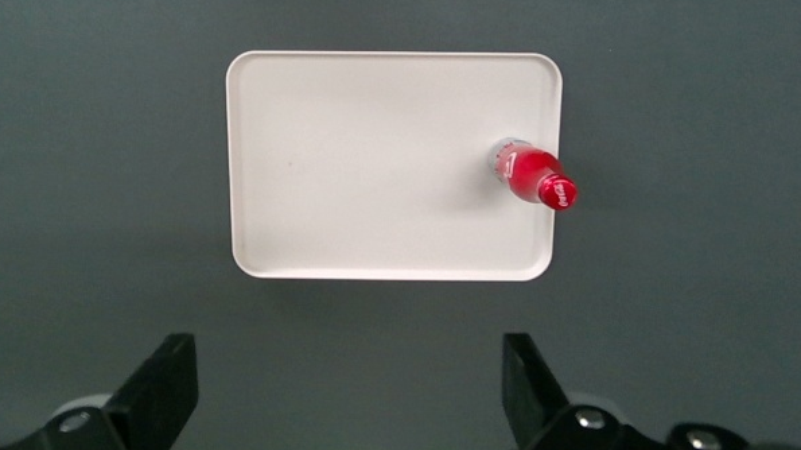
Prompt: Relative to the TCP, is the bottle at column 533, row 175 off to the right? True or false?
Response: true

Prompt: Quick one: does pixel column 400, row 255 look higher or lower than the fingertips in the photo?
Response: higher

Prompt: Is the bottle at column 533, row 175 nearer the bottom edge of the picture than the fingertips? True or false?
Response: false

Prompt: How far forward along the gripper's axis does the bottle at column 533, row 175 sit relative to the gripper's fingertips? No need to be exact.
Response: 0.30 m

